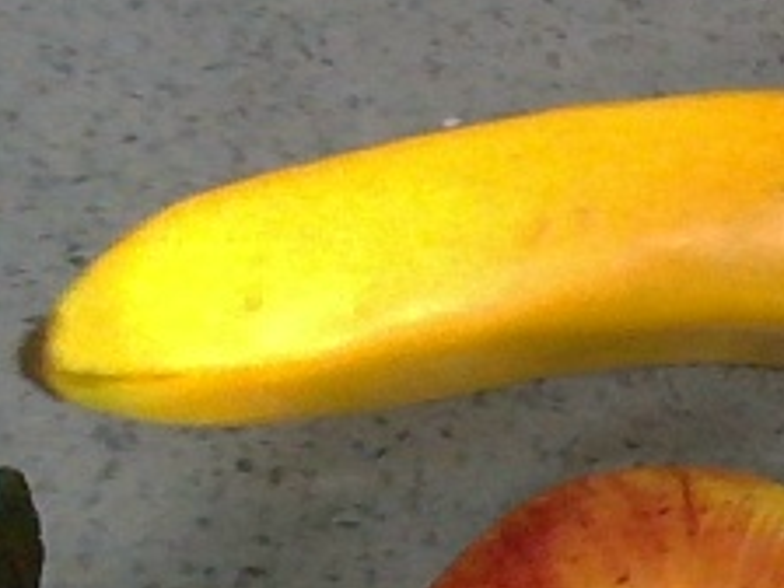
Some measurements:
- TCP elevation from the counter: 10 cm
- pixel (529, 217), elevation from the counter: 3 cm
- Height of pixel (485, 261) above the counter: 3 cm
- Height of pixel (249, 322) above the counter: 3 cm
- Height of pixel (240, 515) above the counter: 0 cm
